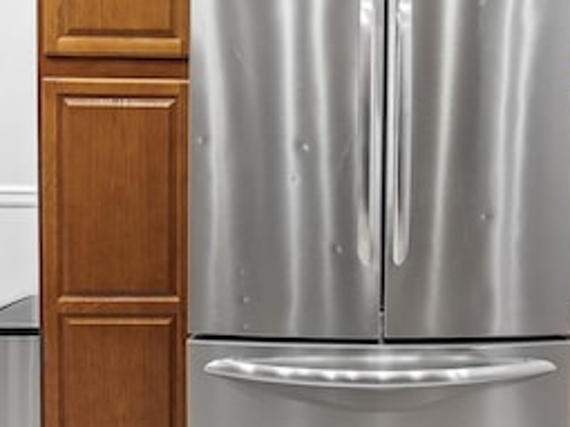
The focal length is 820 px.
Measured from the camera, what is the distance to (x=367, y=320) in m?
1.91

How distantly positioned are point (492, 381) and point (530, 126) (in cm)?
59

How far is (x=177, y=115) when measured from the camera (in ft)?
7.19

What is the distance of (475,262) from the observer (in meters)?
1.88

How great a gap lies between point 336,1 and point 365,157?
1.19 feet

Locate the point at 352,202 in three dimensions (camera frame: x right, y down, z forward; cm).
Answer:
(16, -3, 188)

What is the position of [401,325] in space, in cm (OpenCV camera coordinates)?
(27, 26, 191)

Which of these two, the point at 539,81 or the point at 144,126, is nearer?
the point at 539,81

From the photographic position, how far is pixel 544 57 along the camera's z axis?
1.84 meters

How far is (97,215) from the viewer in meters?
2.22

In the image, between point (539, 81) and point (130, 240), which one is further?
point (130, 240)

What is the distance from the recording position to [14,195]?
3.01 metres

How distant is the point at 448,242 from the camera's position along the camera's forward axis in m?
1.88

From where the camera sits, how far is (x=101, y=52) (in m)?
2.18

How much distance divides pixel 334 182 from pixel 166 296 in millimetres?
612

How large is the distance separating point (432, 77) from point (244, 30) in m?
0.44

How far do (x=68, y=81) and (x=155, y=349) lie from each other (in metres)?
0.73

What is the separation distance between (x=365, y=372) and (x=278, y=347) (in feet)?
0.69

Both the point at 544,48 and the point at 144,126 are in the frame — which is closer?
the point at 544,48

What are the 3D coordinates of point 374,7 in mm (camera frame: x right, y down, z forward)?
(205, -470, 1845)

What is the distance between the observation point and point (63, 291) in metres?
2.24
